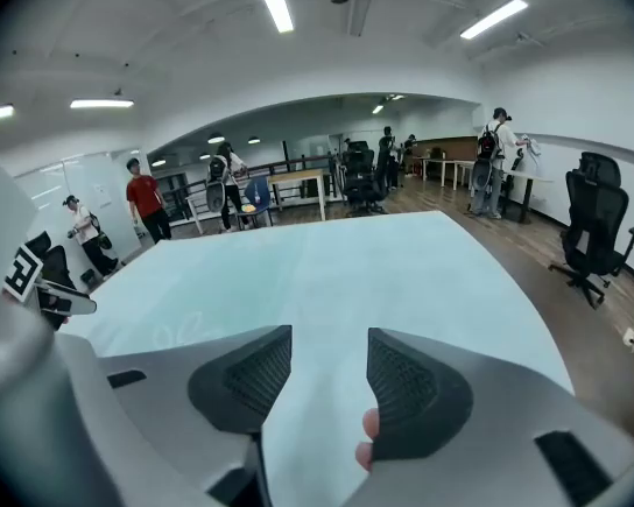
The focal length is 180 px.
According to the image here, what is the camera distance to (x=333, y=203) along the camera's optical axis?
3.607 m

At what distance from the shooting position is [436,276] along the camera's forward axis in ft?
0.829

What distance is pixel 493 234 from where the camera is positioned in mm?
1639

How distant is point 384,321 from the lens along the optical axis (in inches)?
8.26

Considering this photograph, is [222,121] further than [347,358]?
Yes

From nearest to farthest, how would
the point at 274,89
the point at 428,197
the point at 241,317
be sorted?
1. the point at 241,317
2. the point at 274,89
3. the point at 428,197

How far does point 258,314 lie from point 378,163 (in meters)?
2.335

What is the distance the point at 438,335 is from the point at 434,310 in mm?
38

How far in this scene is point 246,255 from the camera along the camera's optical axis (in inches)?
16.37

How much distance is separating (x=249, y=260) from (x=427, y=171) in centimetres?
657.2

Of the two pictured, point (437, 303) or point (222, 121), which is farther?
point (222, 121)

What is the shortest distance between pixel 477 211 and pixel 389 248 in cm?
309.1

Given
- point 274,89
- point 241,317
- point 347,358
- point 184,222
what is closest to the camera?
point 347,358

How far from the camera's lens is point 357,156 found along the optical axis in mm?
2617

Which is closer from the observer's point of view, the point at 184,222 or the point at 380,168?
the point at 380,168

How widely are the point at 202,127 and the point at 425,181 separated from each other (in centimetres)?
627.7

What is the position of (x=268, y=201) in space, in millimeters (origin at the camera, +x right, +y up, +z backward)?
(-684, 731, -2388)

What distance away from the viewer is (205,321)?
0.827ft

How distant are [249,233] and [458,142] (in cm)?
586.1

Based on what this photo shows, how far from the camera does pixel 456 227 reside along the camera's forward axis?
37.0cm

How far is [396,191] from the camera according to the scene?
153.23 inches

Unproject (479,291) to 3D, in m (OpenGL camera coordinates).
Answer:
(0.240, -0.061, -0.201)

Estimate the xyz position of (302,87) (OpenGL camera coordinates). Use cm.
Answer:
(-32.4, 309.0, -254.8)
